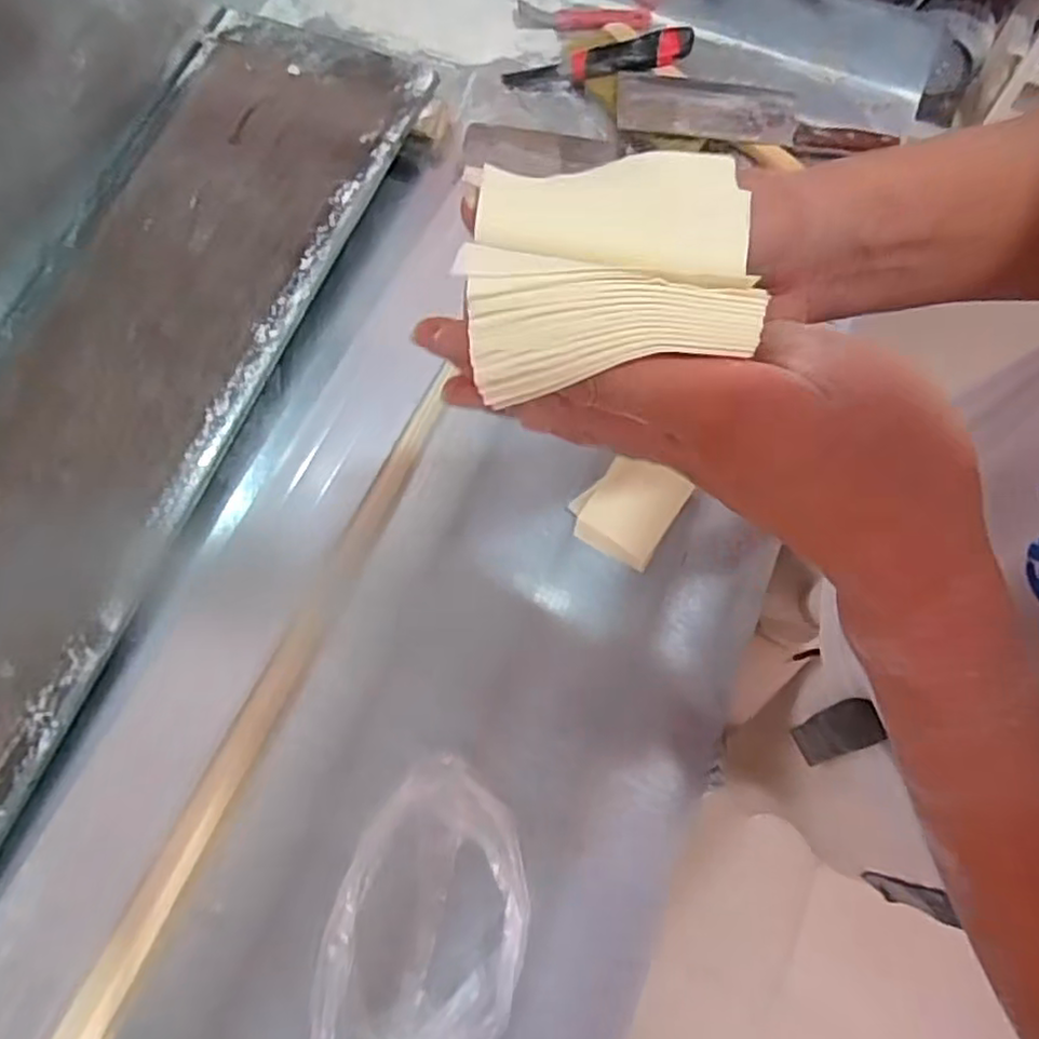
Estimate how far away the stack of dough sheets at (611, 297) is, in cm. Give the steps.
Edge pixels: (464, 297), (768, 297)
Actual span ≈ 9.9 cm
Span in pixels = 768 - 464 = 304 px
Focal length ≈ 710 px
Distance = focal length * actual span / span in pixels = 710 * 9.9 / 304 = 23.1 cm
